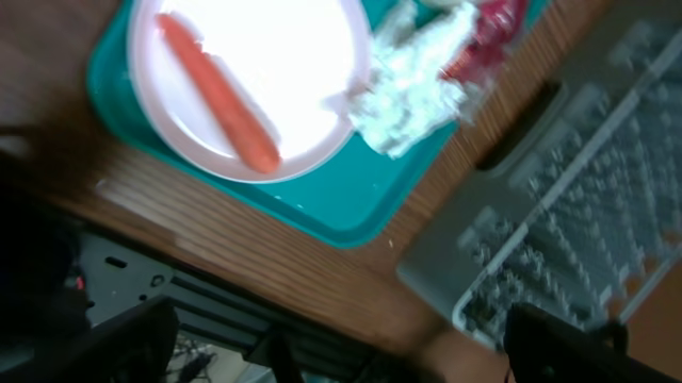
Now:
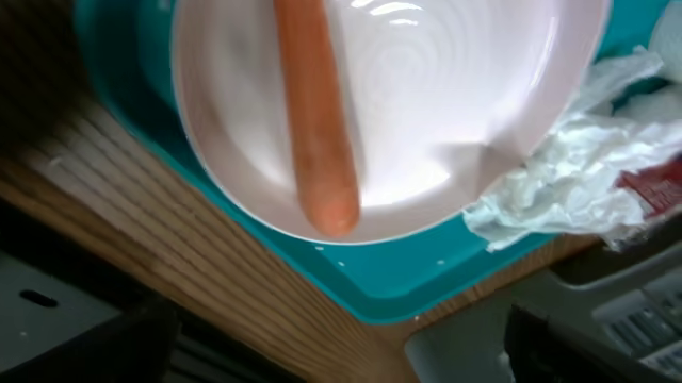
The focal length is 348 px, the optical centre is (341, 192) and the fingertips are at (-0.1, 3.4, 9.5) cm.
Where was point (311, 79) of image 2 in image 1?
[209, 82]
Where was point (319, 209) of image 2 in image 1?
[249, 155]
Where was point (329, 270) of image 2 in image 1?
[296, 213]
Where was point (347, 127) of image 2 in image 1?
[245, 103]
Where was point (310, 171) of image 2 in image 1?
[233, 133]
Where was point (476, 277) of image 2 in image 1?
[406, 185]
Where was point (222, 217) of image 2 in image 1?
[205, 193]
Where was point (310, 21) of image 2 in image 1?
[198, 56]
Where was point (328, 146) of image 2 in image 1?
[234, 113]
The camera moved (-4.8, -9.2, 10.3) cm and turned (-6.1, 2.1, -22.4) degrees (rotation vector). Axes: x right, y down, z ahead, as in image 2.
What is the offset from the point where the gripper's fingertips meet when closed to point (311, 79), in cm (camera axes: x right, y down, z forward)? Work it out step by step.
Same point in image 1: (209, 82)
Lens distortion: small
With the camera's turn undone = (209, 82) rotated by (6.1, -2.1, 22.4) degrees = (251, -9)
Disparity in y = -9 - 79 = -88 px
Pixels from centre = -9 - 192 = -201 px
Depth = (focal length × move down - pixels from centre × move ahead) / disparity = (348 × (-9.2) - (-201) × 10.3) / (-88) = (-3201.6 - (-2070.3)) / (-88) = -1131.3 / (-88) = 12.9 cm
Right of the camera = (x - centre x) × depth / focal length = (311 - 341) × 12.9 / 348 = -1.1 cm
Down from the camera = (y - centre y) × depth / focal length = (79 - 192) × 12.9 / 348 = -4.2 cm
Offset = (right, down, depth) - fingertips = (-1.1, -4.2, 12.9) - (-0.1, 3.4, 9.5) = (-1.0, -7.6, 3.4) cm
Between the fingers? no
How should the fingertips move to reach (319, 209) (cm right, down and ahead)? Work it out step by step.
Same point in image 1: (249, 155)
Lens distortion: small
With the camera's turn undone = (249, 155) rotated by (6.1, -2.1, 22.4) degrees = (262, 81)
Disparity in y = 81 - 209 = -128 px
Pixels from centre = 81 - 192 = -111 px
Depth = (focal length × move down - pixels from centre × move ahead) / disparity = (348 × (-9.2) - (-111) × 10.3) / (-128) = (-3201.6 - (-1143.3)) / (-128) = -2058.3 / (-128) = 16.1 cm
Right of the camera = (x - centre x) × depth / focal length = (319 - 341) × 16.1 / 348 = -1.0 cm
Down from the camera = (y - centre y) × depth / focal length = (209 - 192) × 16.1 / 348 = 0.8 cm
Offset = (right, down, depth) - fingertips = (-1.0, 0.8, 16.1) - (-0.1, 3.4, 9.5) = (-0.9, -2.6, 6.6) cm
Between the fingers? no
